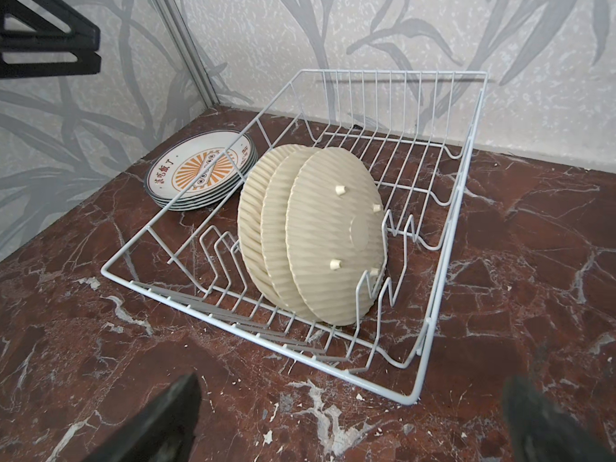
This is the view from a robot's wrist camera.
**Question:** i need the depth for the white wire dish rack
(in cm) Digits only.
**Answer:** 61.9

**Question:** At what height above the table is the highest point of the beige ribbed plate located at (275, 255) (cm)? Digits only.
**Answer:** 16.3

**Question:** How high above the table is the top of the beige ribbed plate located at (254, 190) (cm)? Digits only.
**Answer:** 16.6

